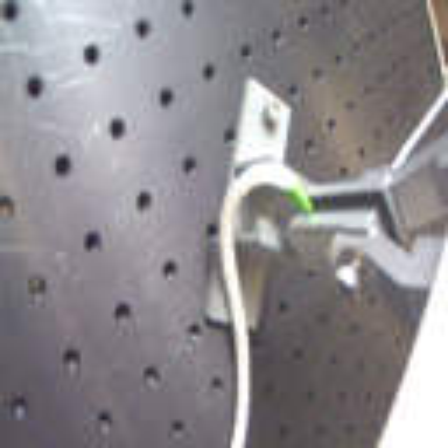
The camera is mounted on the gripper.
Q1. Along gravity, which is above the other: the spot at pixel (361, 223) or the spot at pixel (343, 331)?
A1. It's the spot at pixel (361, 223).

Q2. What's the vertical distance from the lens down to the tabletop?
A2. It's 13.8 cm up.

